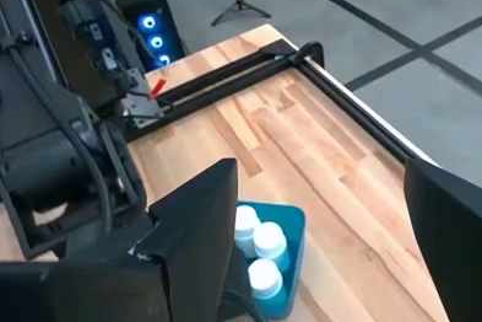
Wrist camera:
Q1. How wide does the white bottle cap at pixel (265, 275) measure?
A1. 3.5 centimeters.

Q2. what depth is the white bottle cap at pixel (265, 275) at
A2. 44.6 centimeters.

